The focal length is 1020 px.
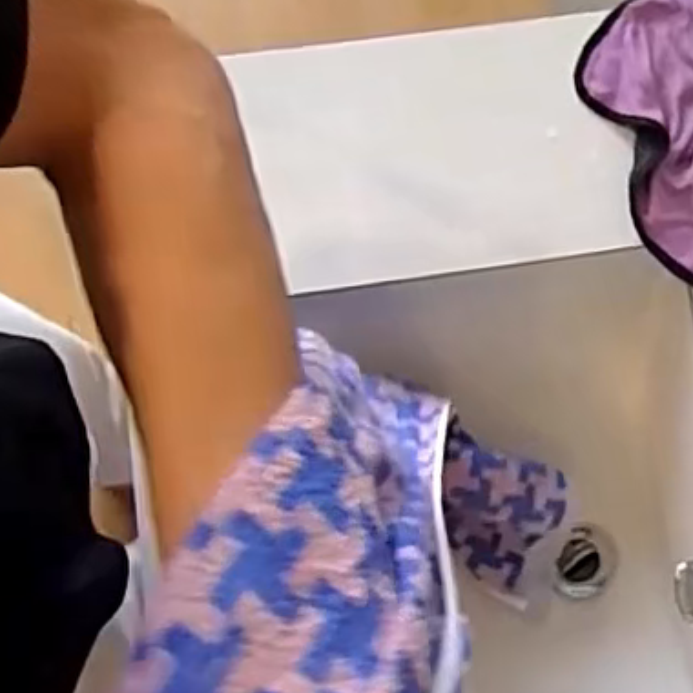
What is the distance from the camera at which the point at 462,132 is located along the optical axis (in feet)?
2.38

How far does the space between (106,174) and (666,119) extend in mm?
460

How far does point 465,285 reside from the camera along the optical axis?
72.2 cm

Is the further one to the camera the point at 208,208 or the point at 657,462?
the point at 657,462

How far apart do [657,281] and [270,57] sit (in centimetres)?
31.8

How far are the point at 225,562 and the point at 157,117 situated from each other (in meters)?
0.16

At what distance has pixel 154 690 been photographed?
1.076ft

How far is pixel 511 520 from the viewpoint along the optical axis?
0.77m

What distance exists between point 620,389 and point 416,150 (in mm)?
236

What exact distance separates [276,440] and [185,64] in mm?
146

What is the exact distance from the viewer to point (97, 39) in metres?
0.37

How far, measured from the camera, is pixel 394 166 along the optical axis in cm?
73.0

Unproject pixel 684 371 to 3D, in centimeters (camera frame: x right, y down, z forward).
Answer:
(25.1, 1.9, 73.4)

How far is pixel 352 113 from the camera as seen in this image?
729mm

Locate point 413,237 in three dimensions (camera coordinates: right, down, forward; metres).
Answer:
(0.048, -0.078, 0.726)

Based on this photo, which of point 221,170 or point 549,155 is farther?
point 549,155

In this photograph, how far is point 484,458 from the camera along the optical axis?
750 millimetres

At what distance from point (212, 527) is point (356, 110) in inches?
17.75

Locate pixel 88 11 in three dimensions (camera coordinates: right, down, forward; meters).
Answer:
(-0.089, -0.117, 0.365)

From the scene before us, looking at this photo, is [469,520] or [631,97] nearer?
[631,97]

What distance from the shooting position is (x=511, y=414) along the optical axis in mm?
779

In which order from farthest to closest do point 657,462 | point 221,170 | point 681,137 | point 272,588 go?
1. point 657,462
2. point 681,137
3. point 221,170
4. point 272,588

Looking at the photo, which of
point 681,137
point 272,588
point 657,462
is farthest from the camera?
point 657,462
